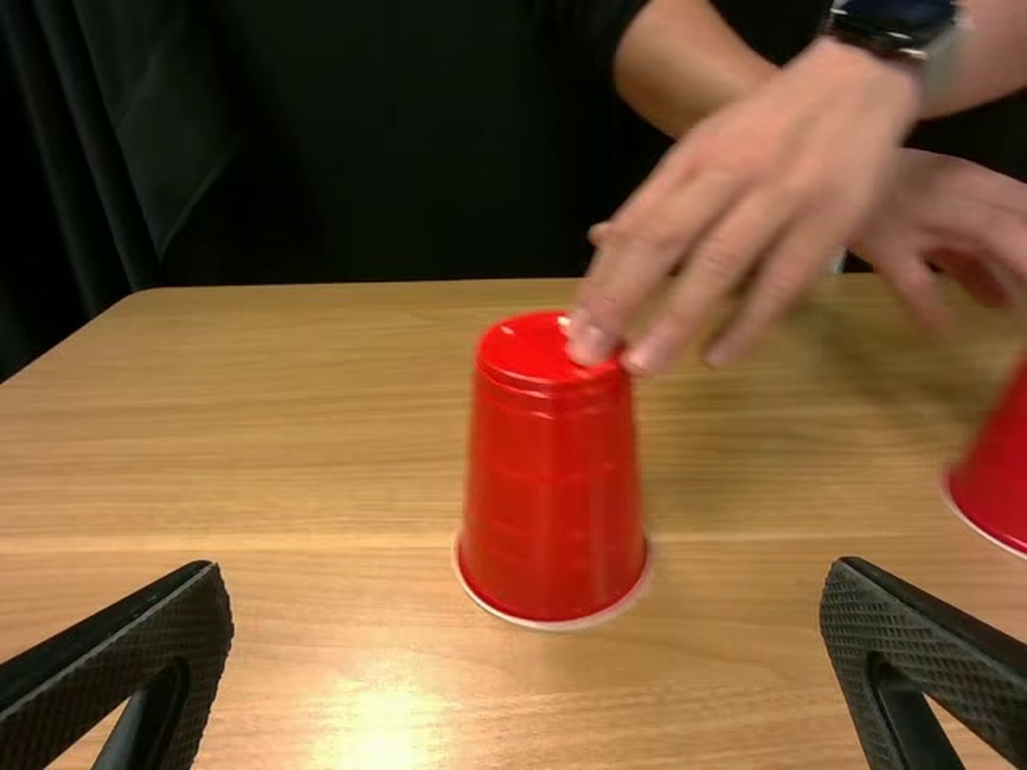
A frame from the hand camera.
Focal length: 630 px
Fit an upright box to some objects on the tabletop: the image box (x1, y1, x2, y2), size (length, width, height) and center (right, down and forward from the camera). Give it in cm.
1. red plastic cup: [456, 311, 650, 630], [7.0, 6.4, 11.3], [1.5, 4.2, 26.4] cm

